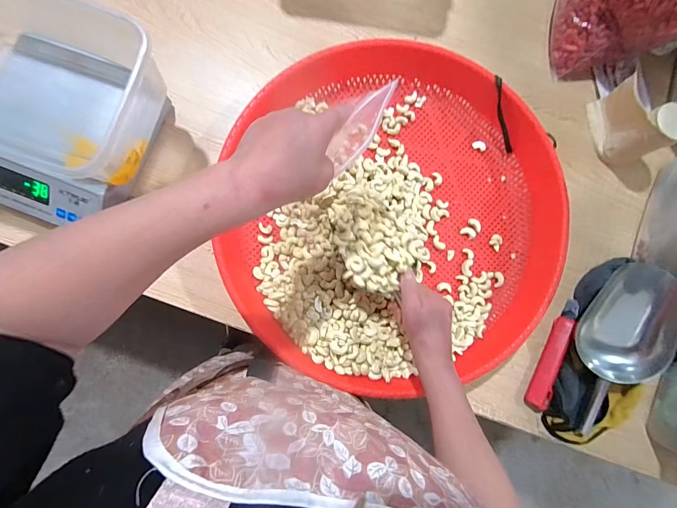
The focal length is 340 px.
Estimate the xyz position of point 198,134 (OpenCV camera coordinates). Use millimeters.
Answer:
(-219, -187, 531)

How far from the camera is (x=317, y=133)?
267mm

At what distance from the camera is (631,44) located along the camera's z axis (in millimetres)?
522

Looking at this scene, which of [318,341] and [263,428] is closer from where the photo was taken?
[263,428]

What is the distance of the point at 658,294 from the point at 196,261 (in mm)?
654

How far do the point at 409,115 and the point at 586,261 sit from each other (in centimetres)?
37.7

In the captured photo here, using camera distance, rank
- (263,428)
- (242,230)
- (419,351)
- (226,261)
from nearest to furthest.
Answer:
(263,428), (419,351), (226,261), (242,230)

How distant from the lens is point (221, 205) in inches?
9.62

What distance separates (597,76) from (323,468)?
0.734m

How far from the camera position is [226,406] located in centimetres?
22.1

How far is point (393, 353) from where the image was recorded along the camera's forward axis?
490 mm

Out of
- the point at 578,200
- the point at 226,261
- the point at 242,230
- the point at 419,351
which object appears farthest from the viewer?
the point at 578,200

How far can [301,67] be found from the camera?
0.475 m

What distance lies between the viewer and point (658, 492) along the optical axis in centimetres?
125.4

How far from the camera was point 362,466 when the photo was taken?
20.3cm

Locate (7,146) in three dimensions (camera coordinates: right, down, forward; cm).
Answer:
(-42.8, -13.9, 43.8)

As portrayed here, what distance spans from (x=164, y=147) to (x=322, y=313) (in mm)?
347

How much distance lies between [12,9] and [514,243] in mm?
774

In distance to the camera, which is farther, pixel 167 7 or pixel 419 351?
pixel 167 7

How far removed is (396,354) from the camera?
0.489m

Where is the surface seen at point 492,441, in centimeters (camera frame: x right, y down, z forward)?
(55.5, 67.5, 122.0)

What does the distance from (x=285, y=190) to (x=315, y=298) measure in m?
0.243

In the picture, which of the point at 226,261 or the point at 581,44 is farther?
the point at 581,44
